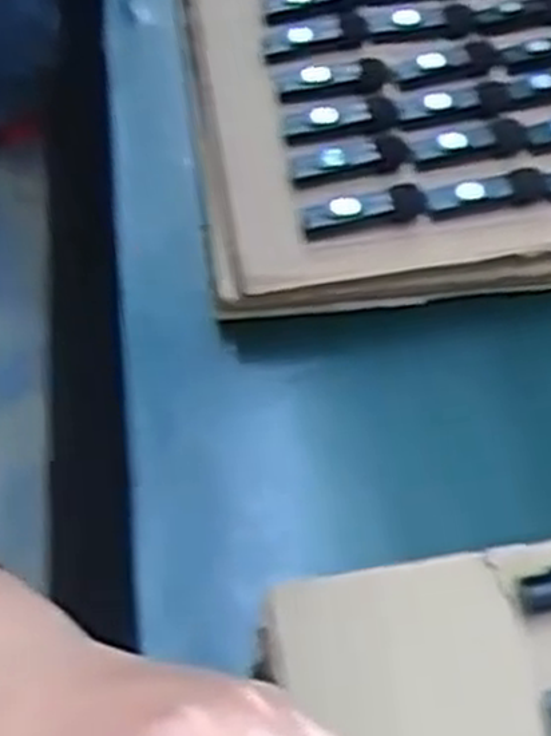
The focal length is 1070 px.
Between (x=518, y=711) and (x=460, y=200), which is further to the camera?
(x=460, y=200)

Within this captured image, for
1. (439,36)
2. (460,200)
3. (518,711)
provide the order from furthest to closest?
(439,36) → (460,200) → (518,711)

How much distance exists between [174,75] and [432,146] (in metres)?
0.180

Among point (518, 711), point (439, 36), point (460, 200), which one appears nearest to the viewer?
point (518, 711)

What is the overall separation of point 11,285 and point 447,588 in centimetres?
108.9

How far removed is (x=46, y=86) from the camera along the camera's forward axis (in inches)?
53.05

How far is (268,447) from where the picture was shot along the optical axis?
0.588m

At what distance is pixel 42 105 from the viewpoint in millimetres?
1387

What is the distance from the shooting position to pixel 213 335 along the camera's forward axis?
1.908 ft

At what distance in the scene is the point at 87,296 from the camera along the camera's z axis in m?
1.392

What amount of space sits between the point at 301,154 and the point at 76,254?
35.38 inches

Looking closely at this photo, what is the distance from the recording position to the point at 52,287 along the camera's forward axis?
4.605 feet

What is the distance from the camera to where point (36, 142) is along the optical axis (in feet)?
4.840

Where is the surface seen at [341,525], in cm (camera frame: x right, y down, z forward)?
(3.8, 8.6, 61.7)

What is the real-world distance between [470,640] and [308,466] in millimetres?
192

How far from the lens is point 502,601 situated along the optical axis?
0.439 m

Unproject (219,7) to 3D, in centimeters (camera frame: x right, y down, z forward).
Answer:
(-3.5, -22.3, 64.4)

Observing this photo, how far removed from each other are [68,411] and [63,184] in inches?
12.80

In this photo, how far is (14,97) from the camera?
139.0 centimetres

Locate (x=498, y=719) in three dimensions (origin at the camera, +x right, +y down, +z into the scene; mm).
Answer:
(82, 127, 408)

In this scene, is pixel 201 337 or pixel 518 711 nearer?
pixel 518 711

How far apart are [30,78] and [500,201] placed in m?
0.938
